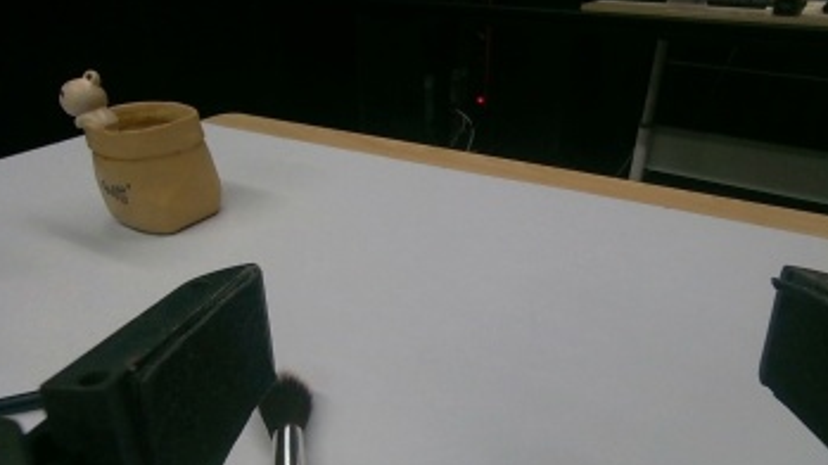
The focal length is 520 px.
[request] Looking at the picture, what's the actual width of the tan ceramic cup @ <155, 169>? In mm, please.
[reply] 76 mm.
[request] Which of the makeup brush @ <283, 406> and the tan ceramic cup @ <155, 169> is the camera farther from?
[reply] The tan ceramic cup.
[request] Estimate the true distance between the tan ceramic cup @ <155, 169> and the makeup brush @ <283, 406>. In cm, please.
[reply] 23.0 cm.
